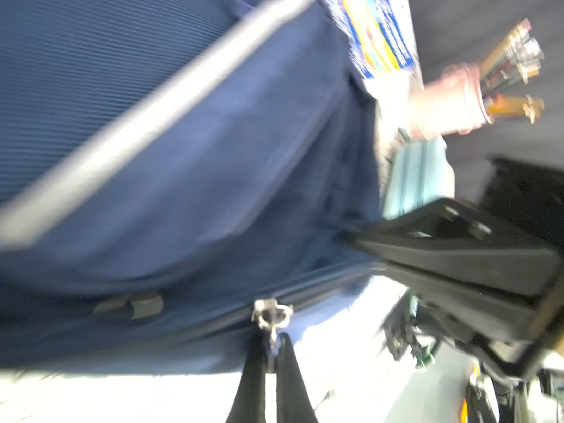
1. Relative to the camera, is the point at 472,121 nearer than the point at 123,84? (yes/no)
No.
2. What's the z-distance of the point at 414,390 from the camera? Use a full sentence.
From where the picture was taken, the point at 414,390 is about 0.443 meters away.
3. The point at 477,289 or the point at 257,409: which one is farther away from the camera? Use a full sentence.
Given the point at 477,289 and the point at 257,409, the farther one from the lens is the point at 477,289.
